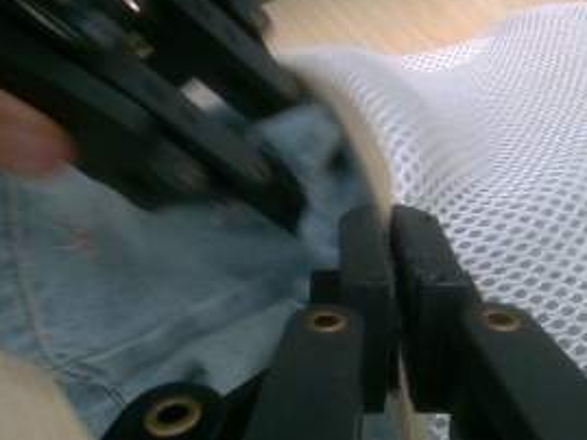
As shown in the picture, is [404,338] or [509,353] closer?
[509,353]

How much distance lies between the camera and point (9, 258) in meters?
0.226

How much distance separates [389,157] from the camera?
12.3cm

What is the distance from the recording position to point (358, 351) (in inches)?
2.48

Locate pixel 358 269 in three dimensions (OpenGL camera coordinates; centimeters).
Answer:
(1.1, -0.8, -8.0)

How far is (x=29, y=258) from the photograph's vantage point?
22.6 centimetres

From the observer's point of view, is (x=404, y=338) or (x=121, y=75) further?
(x=121, y=75)

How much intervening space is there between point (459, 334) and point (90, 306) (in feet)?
0.631

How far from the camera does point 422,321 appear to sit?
0.075m

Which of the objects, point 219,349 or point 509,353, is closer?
point 509,353

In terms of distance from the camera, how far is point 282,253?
21.6cm

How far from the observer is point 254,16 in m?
0.166

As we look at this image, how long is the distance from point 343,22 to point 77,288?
24.6 centimetres

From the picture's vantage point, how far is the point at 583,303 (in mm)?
126

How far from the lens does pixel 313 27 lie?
1.090ft

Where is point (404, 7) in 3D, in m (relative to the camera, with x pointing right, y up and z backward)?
(0.085, 0.162, -0.350)

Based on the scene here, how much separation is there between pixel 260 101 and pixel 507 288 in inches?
3.96

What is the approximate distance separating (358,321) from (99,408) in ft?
0.592

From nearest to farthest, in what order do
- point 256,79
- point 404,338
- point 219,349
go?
point 404,338 → point 256,79 → point 219,349

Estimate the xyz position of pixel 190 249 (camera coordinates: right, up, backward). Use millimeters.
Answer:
(-46, -13, -224)

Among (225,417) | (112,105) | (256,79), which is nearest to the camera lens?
(225,417)

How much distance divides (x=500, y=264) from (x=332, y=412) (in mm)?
93

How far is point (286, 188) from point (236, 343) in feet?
0.280
